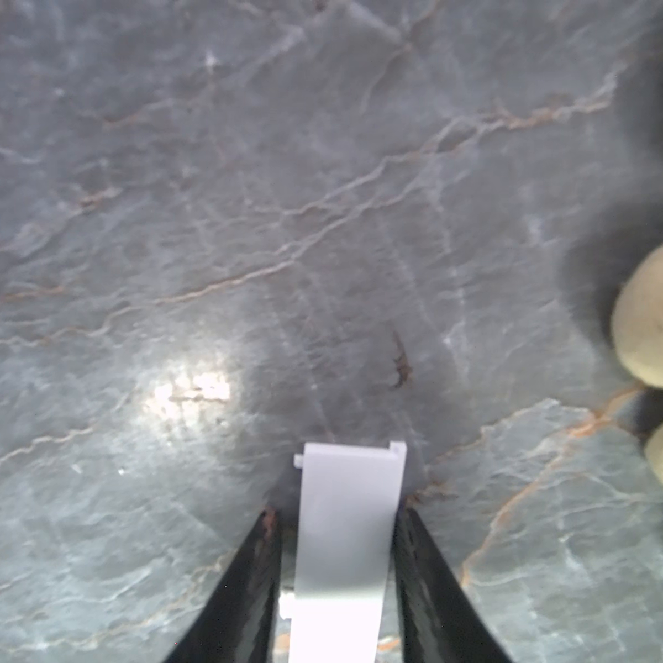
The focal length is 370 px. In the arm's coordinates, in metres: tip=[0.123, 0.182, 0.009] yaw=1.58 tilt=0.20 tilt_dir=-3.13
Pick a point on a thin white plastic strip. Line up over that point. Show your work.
Thin white plastic strip: pixel (347, 533)
Going straight down, the gripper lands at: (337, 534)
Error right in the image ~ 0.003 m
Error up in the image ~ 0.001 m
Image right, in the arm's axes = (cos(yaw), sin(yaw)) = (cos(1.58), sin(1.58)) = (-0.009, 1.000)
Image up, in the arm's axes = (-sin(yaw), cos(yaw)) = (-1.000, -0.009)
Move = error right * image right + error up * image up = 0.003 * (-0.009, 1.000) + 0.001 * (-1.000, -0.009) = (-0.001, 0.003) m
Goal = tip + move = (0.123, 0.182) + (-0.001, 0.003) = (0.122, 0.185) m
Length of the move = sqrt((-0.001)**2 + 0.003**2) = 0.003 m
Already lined up (within 0.02 m)? 0.003 < 0.02, so yes
